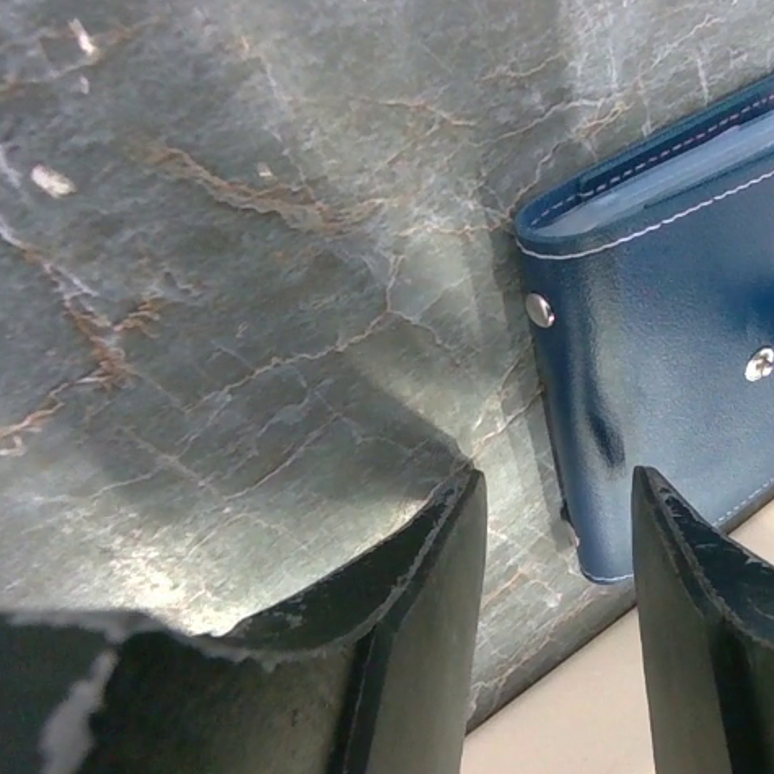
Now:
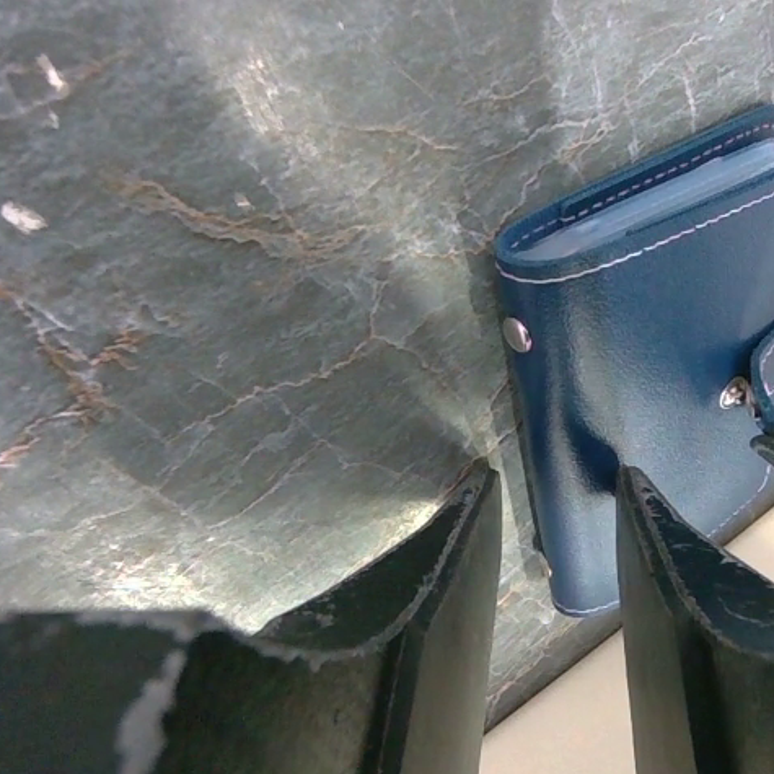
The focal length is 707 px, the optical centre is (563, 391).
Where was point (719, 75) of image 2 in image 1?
[732, 58]
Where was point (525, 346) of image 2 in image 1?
[548, 320]
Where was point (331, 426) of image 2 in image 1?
[346, 400]
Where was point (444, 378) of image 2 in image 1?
[457, 355]
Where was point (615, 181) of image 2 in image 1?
[632, 155]
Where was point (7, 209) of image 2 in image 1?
[37, 173]
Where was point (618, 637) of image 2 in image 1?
[632, 621]
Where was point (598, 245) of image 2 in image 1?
[616, 219]
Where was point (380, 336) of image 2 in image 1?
[396, 311]
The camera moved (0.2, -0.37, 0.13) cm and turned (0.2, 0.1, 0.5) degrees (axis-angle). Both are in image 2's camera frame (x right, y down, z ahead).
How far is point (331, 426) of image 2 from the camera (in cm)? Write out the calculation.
Match in image 1: (346, 400)
Lens distortion: small
With the camera's turn undone = (346, 400) rotated by (-0.2, -0.1, -0.5) degrees = (345, 404)
Disparity in y = 404 - 426 = -22 px
Pixels from centre = 404 - 391 = 13 px
Depth = (focal length × move down - pixels from centre × move ahead) / disparity = (707 × (-0.37) - 13 × 0.13) / (-22) = (-261.59 - 1.69) / (-22) = -263.28 / (-22) = 12.0 cm
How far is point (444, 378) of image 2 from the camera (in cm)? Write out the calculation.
Match in image 1: (457, 355)
Lens distortion: small
With the camera's turn undone = (457, 355) rotated by (-0.2, -0.1, -0.5) degrees = (455, 358)
Disparity in y = 358 - 378 = -20 px
Pixels from centre = 358 - 391 = -33 px
Depth = (focal length × move down - pixels from centre × move ahead) / disparity = (707 × (-0.37) - (-33) × 0.13) / (-20) = (-261.59 - (-4.29)) / (-20) = -257.3 / (-20) = 12.9 cm
